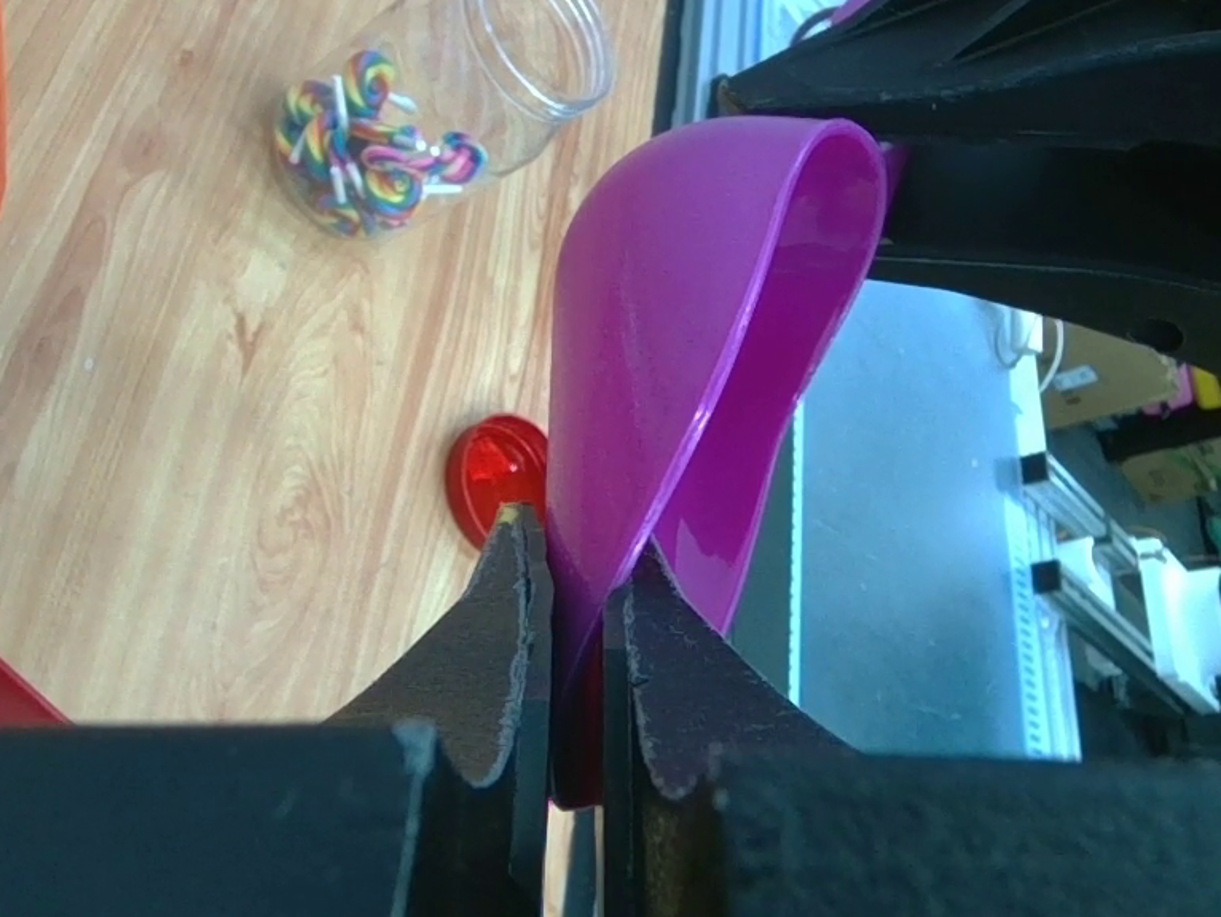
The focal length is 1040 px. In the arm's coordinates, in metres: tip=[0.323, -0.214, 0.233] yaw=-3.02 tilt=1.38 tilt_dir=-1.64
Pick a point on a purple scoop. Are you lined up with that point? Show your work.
Purple scoop: pixel (660, 351)
Where the gripper would land if it went straight down: (25, 703)
Gap right in the image ≈ -0.016 m (measured parallel to the ground, though from here the point appears right of the landing spot)
Gap up in the image ≈ 0.014 m
Image right, in the arm's axes = (cos(yaw), sin(yaw)) = (cos(-3.02), sin(-3.02)) = (-0.993, -0.121)
Image up, in the arm's axes = (-sin(yaw), cos(yaw)) = (0.121, -0.993)
Move = gap right × image right + gap up × image up = -0.016 × (-0.993, -0.121) + 0.014 × (0.121, -0.993) = (0.018, -0.012) m
New position = tip + move = (0.323, -0.214) + (0.018, -0.012) = (0.341, -0.226) m
Length of the move = √(0.018² + (-0.012)²) = 0.022 m
Lined up (within 0.02 m)? 0.022 ≥ 0.02, so no
